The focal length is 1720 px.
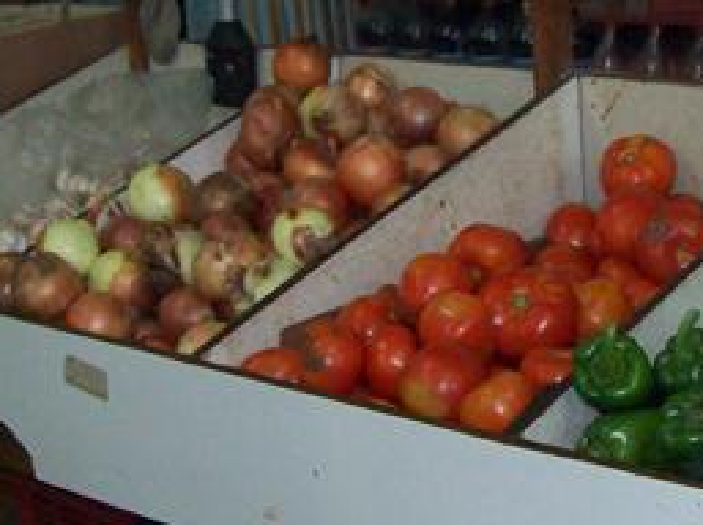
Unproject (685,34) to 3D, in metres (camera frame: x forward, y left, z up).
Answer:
(4.21, -0.82, 0.57)

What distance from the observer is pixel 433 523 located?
1.62m

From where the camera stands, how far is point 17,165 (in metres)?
2.75

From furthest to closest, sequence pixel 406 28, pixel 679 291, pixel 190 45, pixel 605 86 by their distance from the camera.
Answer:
pixel 406 28, pixel 190 45, pixel 605 86, pixel 679 291

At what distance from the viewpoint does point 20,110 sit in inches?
109

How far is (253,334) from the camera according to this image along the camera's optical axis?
6.64 feet

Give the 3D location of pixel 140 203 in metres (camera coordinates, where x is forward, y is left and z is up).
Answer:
(2.56, 0.30, 0.09)

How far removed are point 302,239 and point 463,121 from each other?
33cm

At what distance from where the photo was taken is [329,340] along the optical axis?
1.99m

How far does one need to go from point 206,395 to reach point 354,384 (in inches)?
9.0

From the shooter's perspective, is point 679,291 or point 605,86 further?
point 605,86

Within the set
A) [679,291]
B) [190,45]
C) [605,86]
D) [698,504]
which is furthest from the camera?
[190,45]

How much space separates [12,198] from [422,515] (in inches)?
51.0

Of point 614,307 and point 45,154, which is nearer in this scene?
point 614,307

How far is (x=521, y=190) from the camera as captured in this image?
2.38 metres

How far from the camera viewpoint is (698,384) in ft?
5.60

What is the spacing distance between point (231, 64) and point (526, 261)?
32.8 inches

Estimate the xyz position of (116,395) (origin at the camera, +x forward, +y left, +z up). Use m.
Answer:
(1.93, 0.26, -0.15)

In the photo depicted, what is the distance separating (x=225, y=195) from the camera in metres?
2.49

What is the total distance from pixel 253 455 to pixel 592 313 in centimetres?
45

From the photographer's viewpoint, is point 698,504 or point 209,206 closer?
point 698,504

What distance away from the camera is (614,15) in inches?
165

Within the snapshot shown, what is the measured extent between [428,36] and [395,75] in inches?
114
